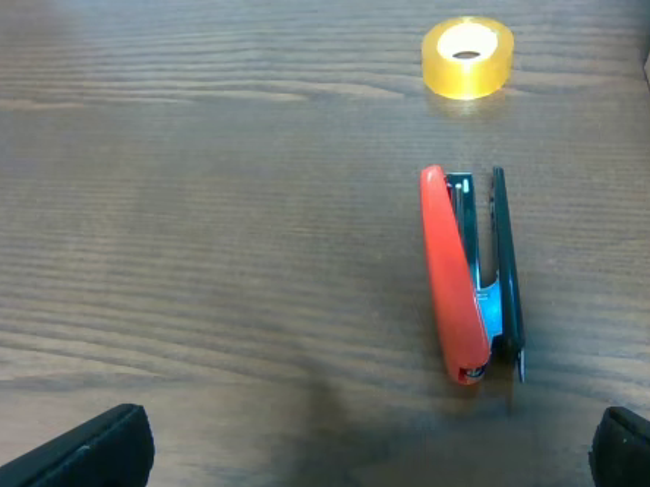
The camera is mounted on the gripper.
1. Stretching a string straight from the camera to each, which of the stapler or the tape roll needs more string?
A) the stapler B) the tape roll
B)
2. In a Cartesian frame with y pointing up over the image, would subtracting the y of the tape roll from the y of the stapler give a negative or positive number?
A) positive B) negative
B)
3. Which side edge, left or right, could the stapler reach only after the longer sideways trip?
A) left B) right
A)
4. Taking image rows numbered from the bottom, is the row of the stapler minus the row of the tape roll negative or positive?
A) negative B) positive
A)
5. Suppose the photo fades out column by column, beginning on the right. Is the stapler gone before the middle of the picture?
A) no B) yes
B)
